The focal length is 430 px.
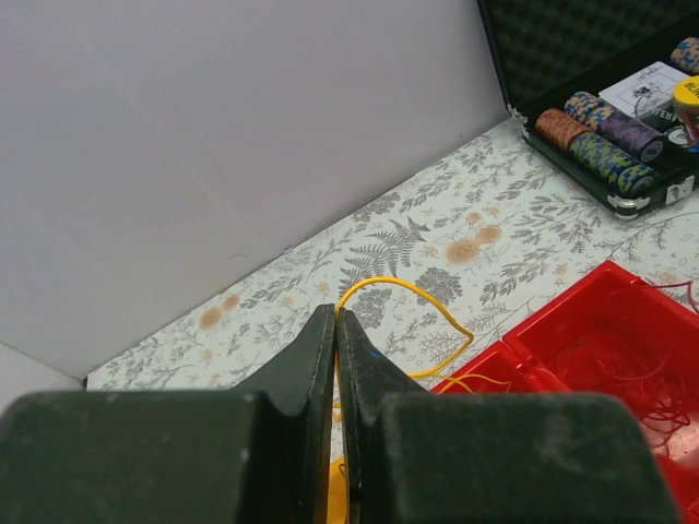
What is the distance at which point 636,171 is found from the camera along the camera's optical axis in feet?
1.49

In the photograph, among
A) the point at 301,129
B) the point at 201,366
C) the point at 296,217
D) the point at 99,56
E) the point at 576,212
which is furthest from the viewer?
the point at 296,217

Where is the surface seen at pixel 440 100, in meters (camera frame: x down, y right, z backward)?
(-0.237, 0.143, -0.612)

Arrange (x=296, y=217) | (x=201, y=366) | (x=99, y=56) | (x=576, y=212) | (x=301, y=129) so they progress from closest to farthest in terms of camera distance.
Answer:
(x=99, y=56), (x=576, y=212), (x=301, y=129), (x=201, y=366), (x=296, y=217)

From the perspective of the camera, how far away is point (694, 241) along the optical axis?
0.43 meters

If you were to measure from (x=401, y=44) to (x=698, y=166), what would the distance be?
0.36 m

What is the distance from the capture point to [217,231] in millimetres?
619

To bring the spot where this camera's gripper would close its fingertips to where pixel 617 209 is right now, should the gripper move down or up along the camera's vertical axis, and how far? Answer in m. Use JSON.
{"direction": "up", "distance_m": 0.080}

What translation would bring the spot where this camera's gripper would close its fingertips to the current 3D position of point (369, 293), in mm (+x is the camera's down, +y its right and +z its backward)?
(18, 39, -415)

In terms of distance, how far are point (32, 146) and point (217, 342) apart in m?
0.33

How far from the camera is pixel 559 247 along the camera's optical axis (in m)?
0.49

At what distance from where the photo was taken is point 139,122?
493 millimetres

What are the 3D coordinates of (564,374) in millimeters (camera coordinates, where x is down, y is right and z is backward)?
(104, 212, -404)

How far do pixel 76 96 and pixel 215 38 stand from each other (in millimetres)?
161

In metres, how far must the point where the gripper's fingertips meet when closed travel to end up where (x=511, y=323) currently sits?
0.36

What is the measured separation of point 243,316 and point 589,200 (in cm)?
48.7

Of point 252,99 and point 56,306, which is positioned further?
point 56,306

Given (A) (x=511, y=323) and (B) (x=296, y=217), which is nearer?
(A) (x=511, y=323)

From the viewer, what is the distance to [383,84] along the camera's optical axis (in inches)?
22.37

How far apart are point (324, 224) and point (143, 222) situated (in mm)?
262

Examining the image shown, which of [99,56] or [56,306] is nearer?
[99,56]

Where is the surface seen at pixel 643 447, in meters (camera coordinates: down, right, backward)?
(0.014, 0.023, -0.032)

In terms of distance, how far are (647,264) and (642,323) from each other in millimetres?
102

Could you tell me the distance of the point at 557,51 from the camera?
1.864 ft

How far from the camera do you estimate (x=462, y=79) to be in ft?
1.98

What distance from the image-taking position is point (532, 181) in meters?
0.57

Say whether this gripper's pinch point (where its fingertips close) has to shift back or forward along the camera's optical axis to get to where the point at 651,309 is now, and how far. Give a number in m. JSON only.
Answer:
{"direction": "forward", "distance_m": 0.199}
